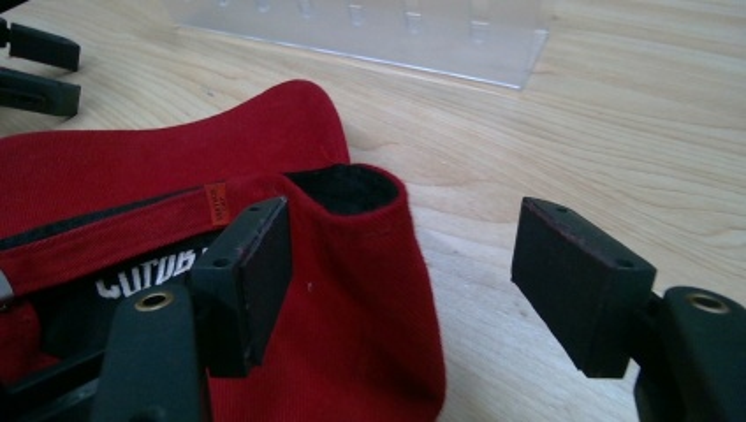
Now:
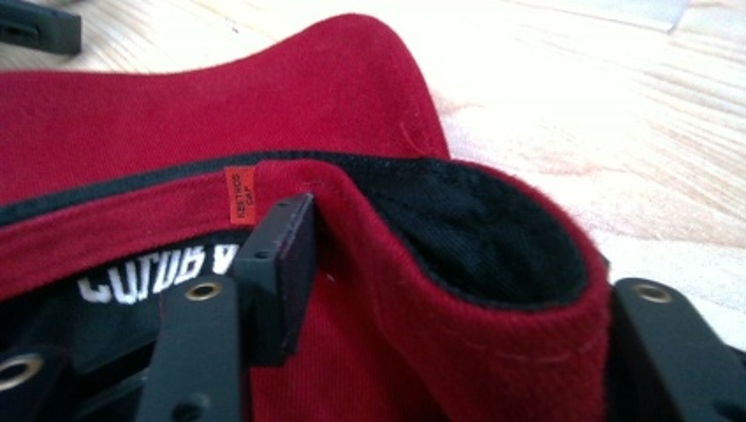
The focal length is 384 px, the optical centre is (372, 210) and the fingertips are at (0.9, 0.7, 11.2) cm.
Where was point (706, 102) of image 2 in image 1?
[540, 135]
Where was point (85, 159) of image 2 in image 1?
[99, 192]
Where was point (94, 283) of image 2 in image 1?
[107, 284]
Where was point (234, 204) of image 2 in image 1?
[214, 211]
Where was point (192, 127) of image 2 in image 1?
[180, 166]
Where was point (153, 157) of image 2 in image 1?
[151, 188]
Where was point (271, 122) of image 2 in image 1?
[241, 158]
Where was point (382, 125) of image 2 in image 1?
[314, 151]
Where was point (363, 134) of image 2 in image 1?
[303, 159]
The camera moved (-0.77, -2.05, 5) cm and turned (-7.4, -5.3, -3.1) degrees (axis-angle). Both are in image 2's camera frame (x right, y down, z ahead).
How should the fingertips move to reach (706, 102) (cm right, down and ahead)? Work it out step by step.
Same point in image 1: (540, 135)
Lens distortion: small
Without the rotation = (540, 135) rotated by (7.4, 5.3, 3.1) degrees = (597, 88)
Parallax in x = 597 - 706 = -109 px
Pixels from centre = 597 - 372 = 225 px
Depth = (focal length × move right - pixels from centre × move ahead) / parallax = (384 × (-0.77) - 225 × 5) / (-109) = (-295.68 - 1125) / (-109) = -1420.68 / (-109) = 13.0 cm
Right of the camera = (x - centre x) × depth / focal length = (706 - 372) × 13.0 / 384 = 11.3 cm
Down from the camera = (y - centre y) × depth / focal length = (102 - 210) × 13.0 / 384 = -3.7 cm
From the fingertips = (right, down, depth) - fingertips = (11.3, -3.7, 13.0) - (0.9, 0.7, 11.2) = (10.4, -4.4, 1.8) cm
Is that point where the fingertips would close? no
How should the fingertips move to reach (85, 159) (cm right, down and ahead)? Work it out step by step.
Same point in image 1: (99, 192)
Lens distortion: small
Without the rotation = (99, 192) rotated by (7.4, 5.3, 3.1) degrees = (148, 131)
Parallax in x = 148 - 85 = 63 px
Pixels from centre = 148 - 372 = -224 px
Depth = (focal length × move right - pixels from centre × move ahead) / parallax = (384 × (-0.77) - (-224) × 5) / 63 = (-295.68 - (-1120)) / 63 = 824.32 / 63 = 13.1 cm
Right of the camera = (x - centre x) × depth / focal length = (85 - 372) × 13.1 / 384 = -9.8 cm
Down from the camera = (y - centre y) × depth / focal length = (159 - 210) × 13.1 / 384 = -1.7 cm
From the fingertips = (right, down, depth) - fingertips = (-9.8, -1.7, 13.1) - (0.9, 0.7, 11.2) = (-10.7, -2.4, 1.9) cm
Is that point where the fingertips would close? no
